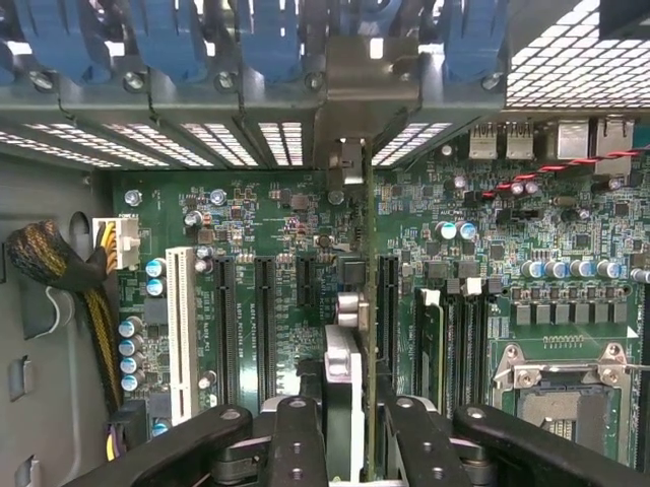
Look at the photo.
### the point at (413,431) further than 6 cm from cam
yes

### Please tell me the depth of the point at (291,417) as seen from the camera. (in centimeters) Leave out the unit.
10.0

### Okay, the point at (74,275) versus the point at (360,103): which one's closer to the camera?
point at (360,103)

### the depth at the point at (276,261), in centimeters? Leave out the unit.
19.9

### Please report the distance between the lens and the point at (91,375). (in centimeters) Leave out the unit.
18.6

### Depth of the point at (553,24) from the viewer, in centimeters? Leave out the unit.
9.4

### Give the 3D distance separating the point at (74,275) and the point at (360,103). (in centimeters) Leave out the unit.
11.3

